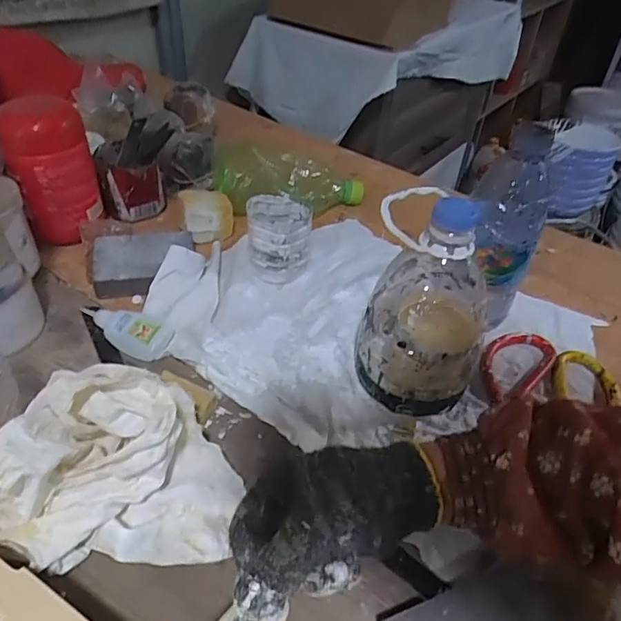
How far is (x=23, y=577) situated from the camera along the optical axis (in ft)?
0.941

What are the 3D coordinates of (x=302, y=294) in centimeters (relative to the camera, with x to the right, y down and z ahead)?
(-0.8, -1.6, 53.7)

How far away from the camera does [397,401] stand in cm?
42.5

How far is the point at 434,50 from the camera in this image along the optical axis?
113.5 cm

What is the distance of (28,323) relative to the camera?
0.467 meters

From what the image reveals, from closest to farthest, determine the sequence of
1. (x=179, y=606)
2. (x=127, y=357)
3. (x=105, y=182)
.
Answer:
(x=179, y=606) < (x=127, y=357) < (x=105, y=182)

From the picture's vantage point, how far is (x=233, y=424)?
0.423 metres

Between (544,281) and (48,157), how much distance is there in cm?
53.6

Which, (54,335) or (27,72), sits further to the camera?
(27,72)

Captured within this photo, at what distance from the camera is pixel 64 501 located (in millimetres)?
337

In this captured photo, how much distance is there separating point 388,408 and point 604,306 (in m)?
0.287

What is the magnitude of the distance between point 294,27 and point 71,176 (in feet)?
3.026

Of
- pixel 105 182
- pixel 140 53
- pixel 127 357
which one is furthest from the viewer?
pixel 140 53

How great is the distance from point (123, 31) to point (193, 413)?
1.198m

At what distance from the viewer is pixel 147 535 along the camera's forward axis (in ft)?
1.126

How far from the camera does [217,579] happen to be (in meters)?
0.333

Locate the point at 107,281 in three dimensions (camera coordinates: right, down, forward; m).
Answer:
(-0.197, -0.029, 0.507)

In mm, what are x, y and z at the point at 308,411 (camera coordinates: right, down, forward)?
(-1, 84, 432)

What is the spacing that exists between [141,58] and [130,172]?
34.90 inches

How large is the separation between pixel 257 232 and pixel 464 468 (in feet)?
0.987

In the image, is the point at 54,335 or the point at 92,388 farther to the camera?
the point at 54,335

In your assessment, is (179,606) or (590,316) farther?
(590,316)

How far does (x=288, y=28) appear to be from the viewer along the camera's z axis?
1279mm
